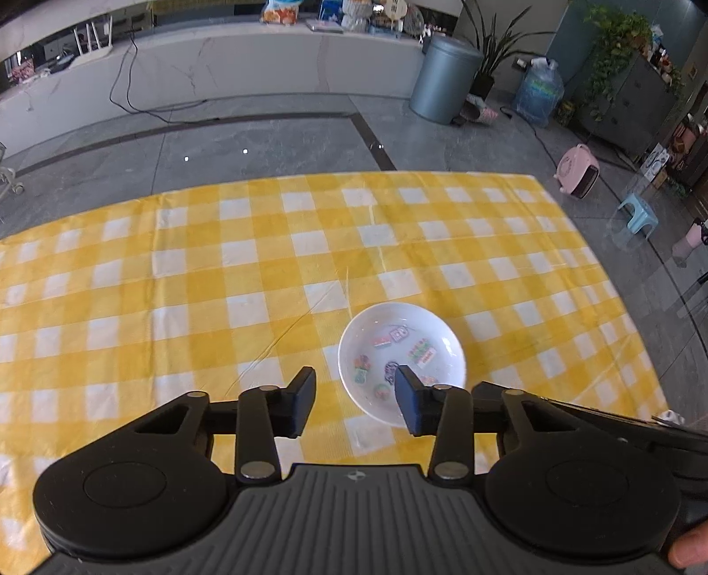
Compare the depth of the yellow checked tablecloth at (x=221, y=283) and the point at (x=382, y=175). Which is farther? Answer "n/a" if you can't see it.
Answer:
point at (x=382, y=175)
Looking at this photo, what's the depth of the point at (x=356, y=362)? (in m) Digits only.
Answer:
0.233
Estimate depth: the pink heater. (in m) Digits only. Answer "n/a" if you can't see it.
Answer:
1.168
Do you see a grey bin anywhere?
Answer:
yes
